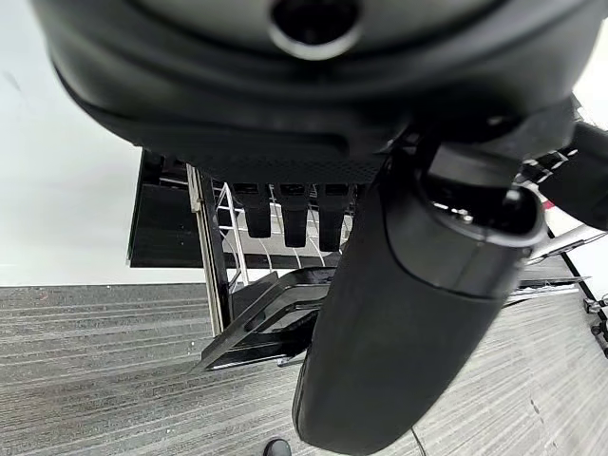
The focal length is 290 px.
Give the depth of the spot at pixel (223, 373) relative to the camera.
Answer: 0.683 metres.
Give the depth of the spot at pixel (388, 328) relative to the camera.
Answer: 0.067 metres.
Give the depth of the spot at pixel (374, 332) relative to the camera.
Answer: 0.068 metres.
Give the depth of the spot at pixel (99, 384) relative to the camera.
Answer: 0.558 metres.
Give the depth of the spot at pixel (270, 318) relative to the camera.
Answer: 0.204 metres.
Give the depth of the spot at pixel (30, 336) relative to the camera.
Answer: 0.538 metres.
